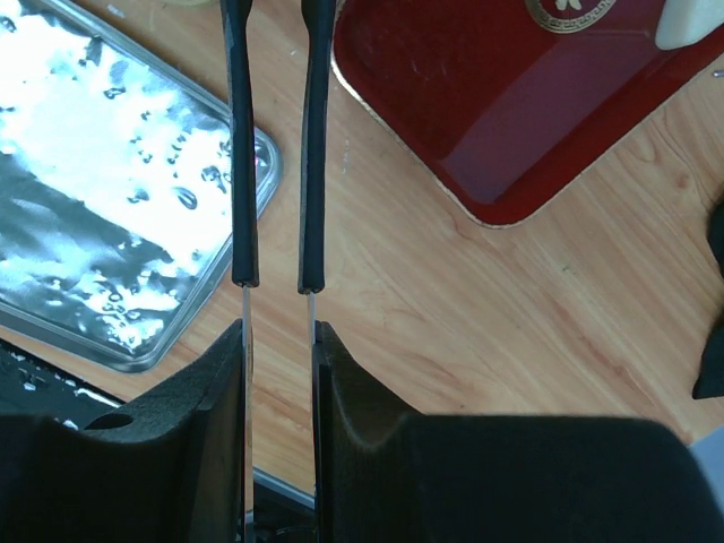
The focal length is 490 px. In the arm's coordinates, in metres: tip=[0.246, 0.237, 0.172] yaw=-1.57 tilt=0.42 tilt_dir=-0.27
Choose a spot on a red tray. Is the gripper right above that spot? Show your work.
Red tray: at (508, 98)
Spot straight below the gripper: (262, 189)
Gap right in the picture ≈ 0.141 m
Gap up in the picture ≈ 0.049 m
Picture right, in the arm's axes = (cos(yaw), sin(yaw)) = (cos(-1.57), sin(-1.57)) = (0.001, -1.000)
Picture up, in the arm's axes = (-sin(yaw), cos(yaw)) = (1.000, 0.001)
Move = gap right * picture right + gap up * picture up = 0.141 * (0.001, -1.000) + 0.049 * (1.000, 0.001) = (0.049, -0.141) m
New position = tip + move = (0.246, 0.237) + (0.049, -0.141) = (0.295, 0.096) m
Length of the move = sqrt(0.049^2 + (-0.141)^2) = 0.149 m
Lined up (within 0.02 m)? 0.149 >= 0.02, so no
